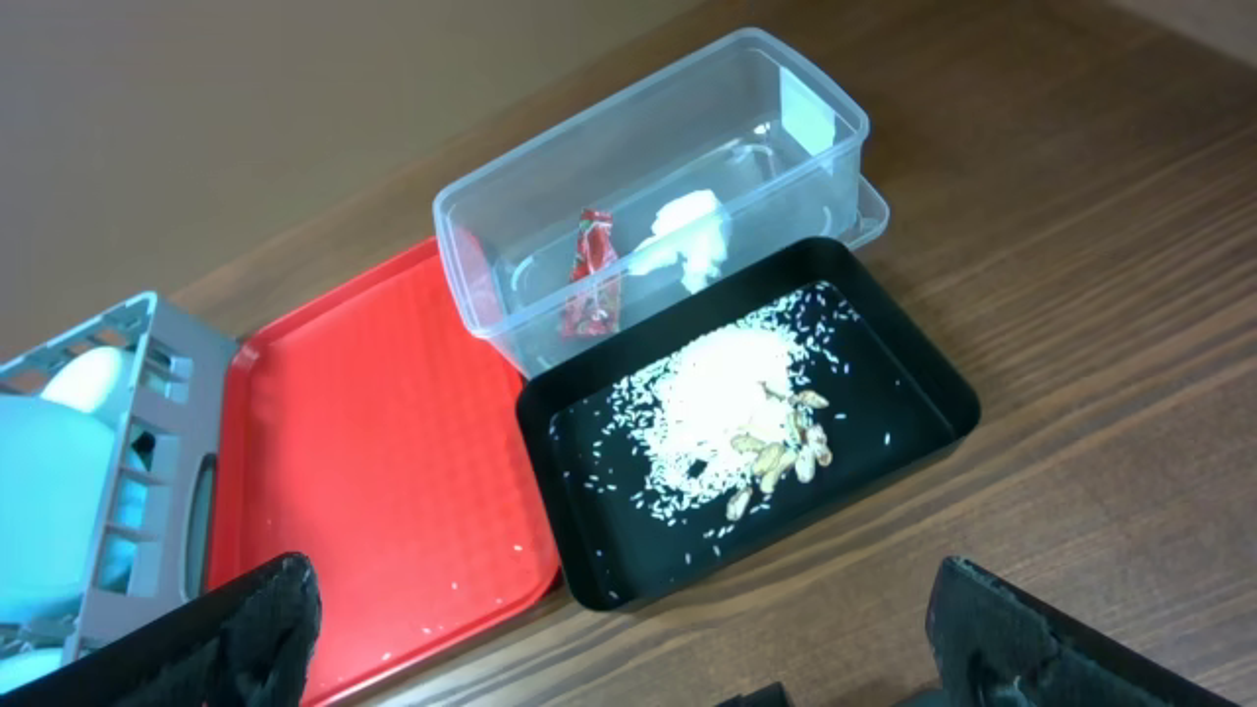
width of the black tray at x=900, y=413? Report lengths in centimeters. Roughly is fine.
18 centimeters.

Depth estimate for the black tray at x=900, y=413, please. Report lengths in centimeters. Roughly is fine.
41 centimeters.

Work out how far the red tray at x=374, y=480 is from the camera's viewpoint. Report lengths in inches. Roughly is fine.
21 inches.

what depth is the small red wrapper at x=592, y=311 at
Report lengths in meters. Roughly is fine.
0.46 meters.

